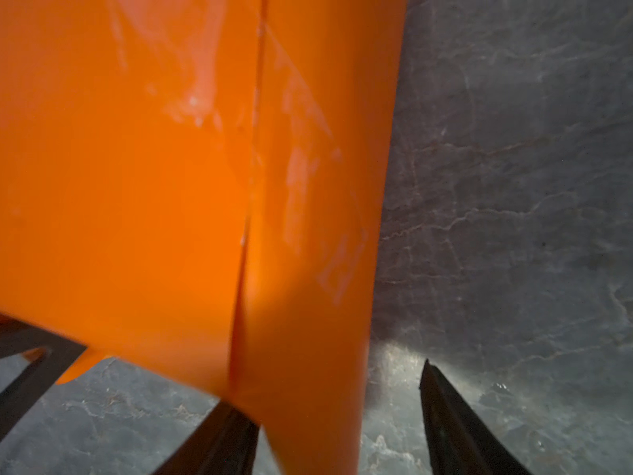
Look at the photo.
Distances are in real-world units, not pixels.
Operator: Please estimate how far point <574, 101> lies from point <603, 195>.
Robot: 3.2 cm
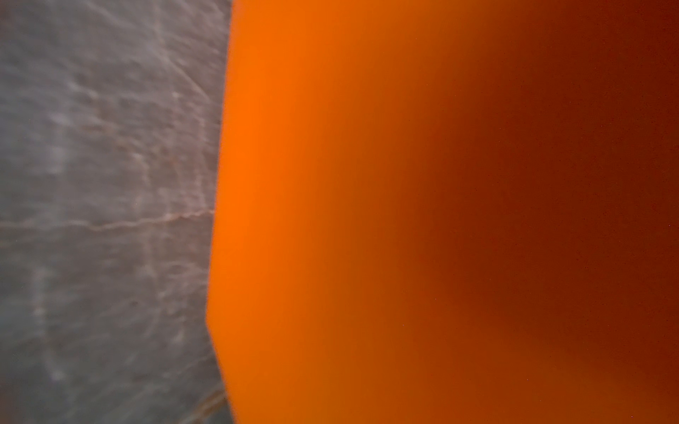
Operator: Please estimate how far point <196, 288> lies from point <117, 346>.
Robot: 1.7 cm
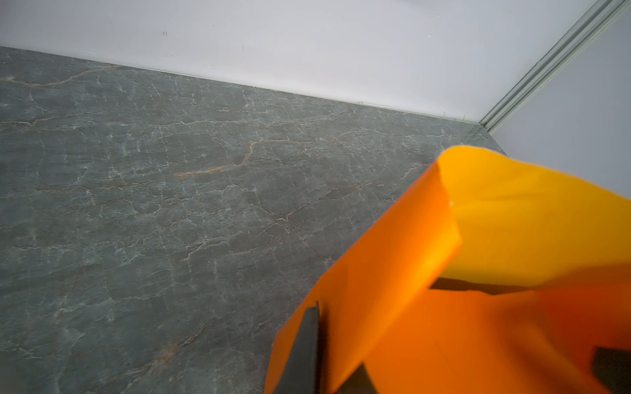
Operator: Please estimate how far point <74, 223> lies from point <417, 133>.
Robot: 53.5 cm
